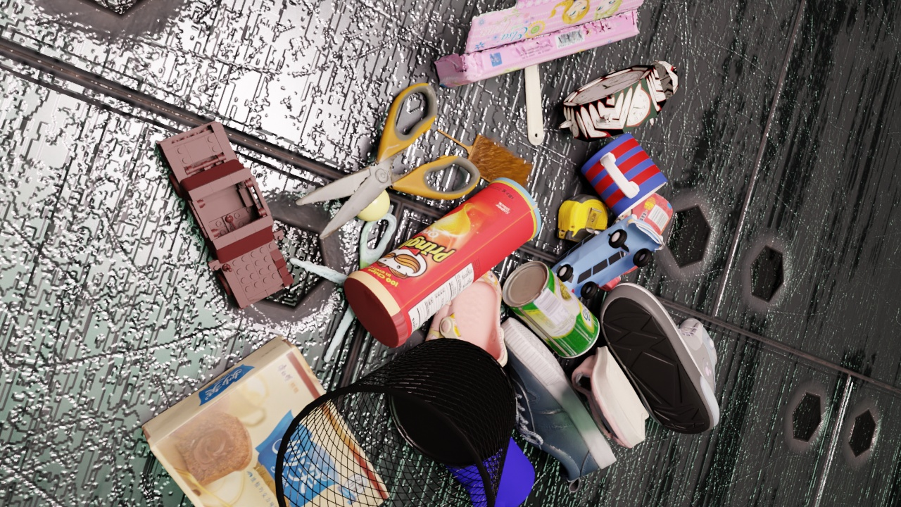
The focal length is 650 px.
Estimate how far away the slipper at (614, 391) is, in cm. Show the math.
Edge pixels: (586, 357), (638, 443)
Physical size across the line of sight ~ 12.0 cm
Apparent size = sqrt((638 - 586)**2 + (443 - 357)**2) = 100 px
Depth = focal length * physical size / apparent size = 650 * 12.0 / 100 = 78.0 cm
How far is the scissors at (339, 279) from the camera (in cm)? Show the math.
Edge pixels: (392, 213), (323, 360)
Physical size across the line of sight ~ 17.4 cm
Apparent size = sqrt((392 - 323)**2 + (360 - 213)**2) = 162 px
Depth = focal length * physical size / apparent size = 650 * 17.4 / 162 = 69.8 cm
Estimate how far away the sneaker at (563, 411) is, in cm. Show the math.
Edge pixels: (503, 322), (596, 471)
Physical size across the line of sight ~ 21.6 cm
Apparent size = sqrt((596 - 503)**2 + (471 - 322)**2) = 176 px
Depth = focal length * physical size / apparent size = 650 * 21.6 / 176 = 79.8 cm
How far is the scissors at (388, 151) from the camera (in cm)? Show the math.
Edge pixels: (319, 236), (462, 157)
Physical size across the line of sight ~ 16.6 cm
Apparent size = sqrt((462 - 319)**2 + (236 - 157)**2) = 163 px
Depth = focal length * physical size / apparent size = 650 * 16.6 / 163 = 66.2 cm
